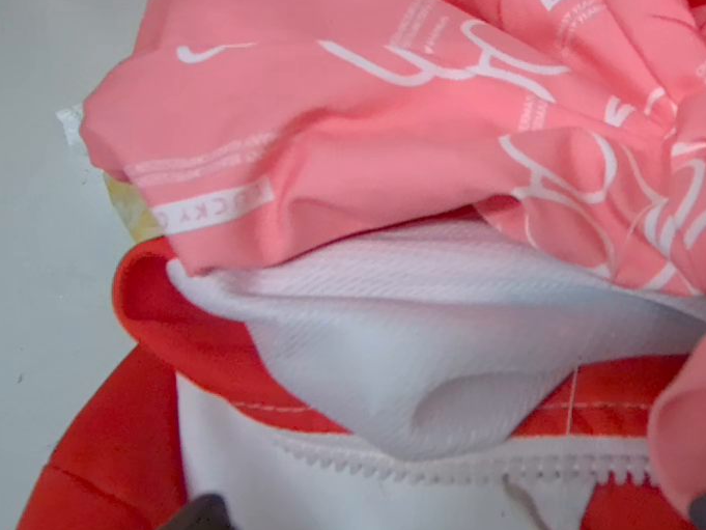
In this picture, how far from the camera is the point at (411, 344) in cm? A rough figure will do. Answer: 14
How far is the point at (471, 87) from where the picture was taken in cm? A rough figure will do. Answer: 14
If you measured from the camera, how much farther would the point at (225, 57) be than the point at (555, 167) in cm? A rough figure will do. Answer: 3
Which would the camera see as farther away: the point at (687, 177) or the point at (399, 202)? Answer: point at (399, 202)
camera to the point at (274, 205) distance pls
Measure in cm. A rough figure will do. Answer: 15
